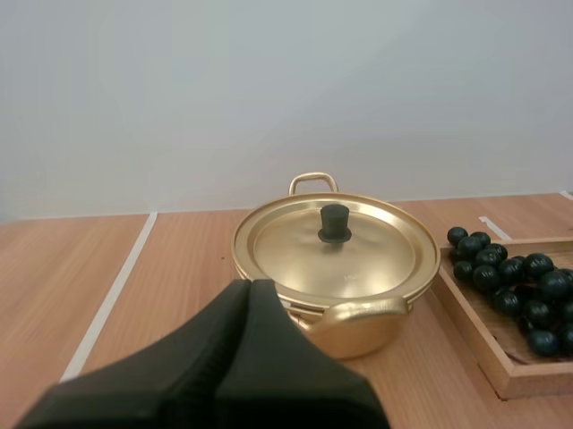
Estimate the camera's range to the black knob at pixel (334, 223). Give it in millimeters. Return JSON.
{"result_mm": 277}

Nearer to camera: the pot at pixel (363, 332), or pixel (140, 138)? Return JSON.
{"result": "pot at pixel (363, 332)"}

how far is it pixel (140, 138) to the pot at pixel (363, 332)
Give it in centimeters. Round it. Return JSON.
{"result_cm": 36}

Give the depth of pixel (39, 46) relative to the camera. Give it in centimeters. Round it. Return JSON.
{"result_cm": 38}

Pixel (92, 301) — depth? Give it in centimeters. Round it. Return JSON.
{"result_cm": 34}

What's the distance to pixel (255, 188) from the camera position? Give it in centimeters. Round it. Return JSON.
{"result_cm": 49}

